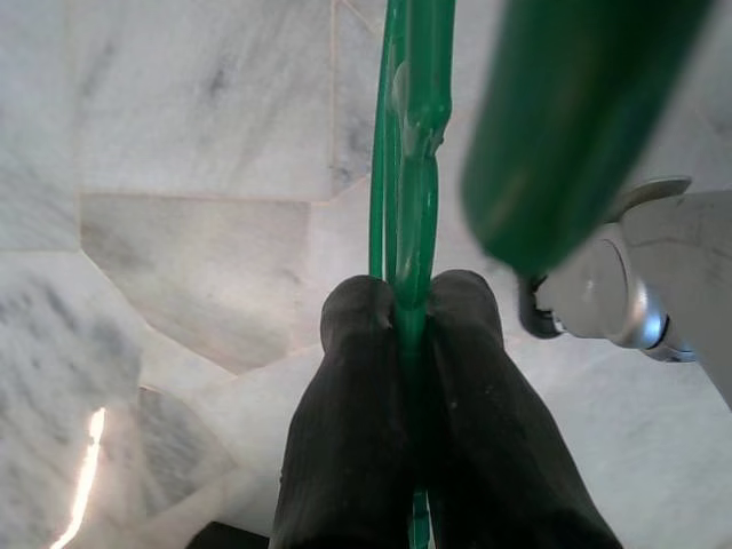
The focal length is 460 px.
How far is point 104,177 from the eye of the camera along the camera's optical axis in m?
0.646

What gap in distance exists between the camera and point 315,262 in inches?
24.88

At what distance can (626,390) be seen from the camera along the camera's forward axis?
0.624m

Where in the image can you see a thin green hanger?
[411,137]

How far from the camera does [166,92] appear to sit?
0.620 m

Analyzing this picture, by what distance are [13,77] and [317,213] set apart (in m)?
0.474

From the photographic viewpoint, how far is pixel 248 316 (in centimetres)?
65.7

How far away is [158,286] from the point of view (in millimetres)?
661

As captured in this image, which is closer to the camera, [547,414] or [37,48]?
[547,414]

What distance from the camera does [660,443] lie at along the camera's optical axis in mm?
633

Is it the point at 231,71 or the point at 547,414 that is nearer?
the point at 547,414

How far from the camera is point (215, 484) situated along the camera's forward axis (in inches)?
28.59

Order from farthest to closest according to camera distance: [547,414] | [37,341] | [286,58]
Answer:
[37,341]
[286,58]
[547,414]

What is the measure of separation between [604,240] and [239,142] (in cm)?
47.8

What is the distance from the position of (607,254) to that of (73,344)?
737 millimetres

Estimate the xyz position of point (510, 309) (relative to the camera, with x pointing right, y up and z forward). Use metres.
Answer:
(0.189, -0.043, 0.614)

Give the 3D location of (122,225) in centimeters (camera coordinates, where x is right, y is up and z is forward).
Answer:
(-35.2, 7.3, 65.1)

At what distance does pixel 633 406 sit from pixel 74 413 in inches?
33.05
